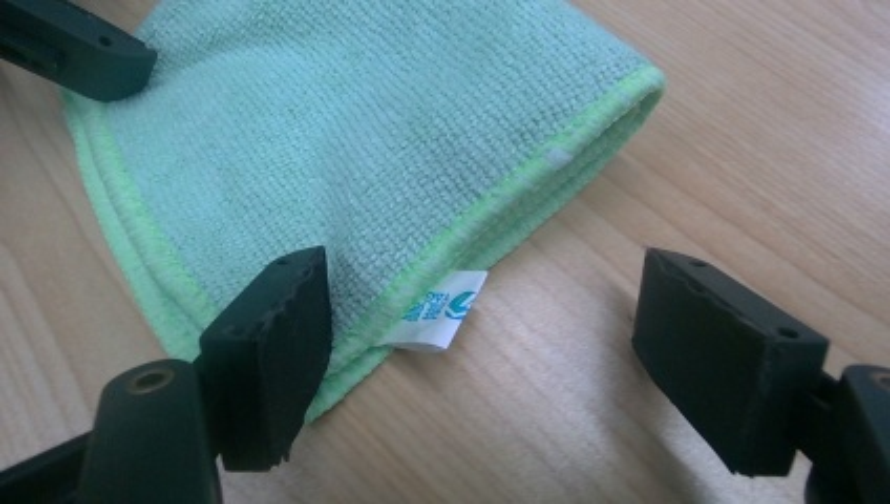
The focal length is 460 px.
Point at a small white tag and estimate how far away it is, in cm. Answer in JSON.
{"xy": [427, 326], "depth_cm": 8.7}
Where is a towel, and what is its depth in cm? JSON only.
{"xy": [380, 131], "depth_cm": 10.0}
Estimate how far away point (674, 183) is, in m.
0.12
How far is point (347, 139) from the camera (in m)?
0.10
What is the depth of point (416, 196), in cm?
9.4
